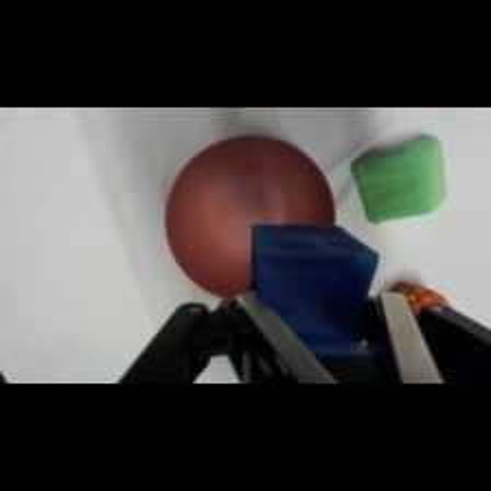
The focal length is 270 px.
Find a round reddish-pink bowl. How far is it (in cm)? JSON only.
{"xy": [231, 187], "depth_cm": 31.3}
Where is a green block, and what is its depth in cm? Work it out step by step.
Pixel: (408, 180)
Edge pixels: (393, 148), (413, 213)
Apparent size = √((413 - 393)² + (213 - 148)²) = 68 px
True size ≈ 7.5 cm
Depth = focal length × true size / apparent size = 270 × 7.5 / 68 = 29.8 cm
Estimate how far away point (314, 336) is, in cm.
12.2
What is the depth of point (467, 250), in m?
0.352
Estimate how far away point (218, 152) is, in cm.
26.4
